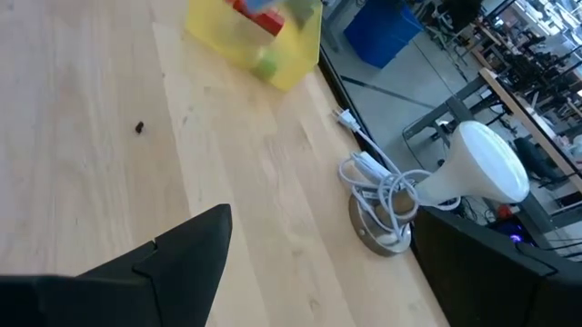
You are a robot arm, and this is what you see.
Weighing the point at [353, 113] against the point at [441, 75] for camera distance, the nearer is the point at [353, 113].
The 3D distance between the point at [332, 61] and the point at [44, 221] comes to 2.872 m.
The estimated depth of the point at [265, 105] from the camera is 0.402 m.
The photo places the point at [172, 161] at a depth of 0.275 m.
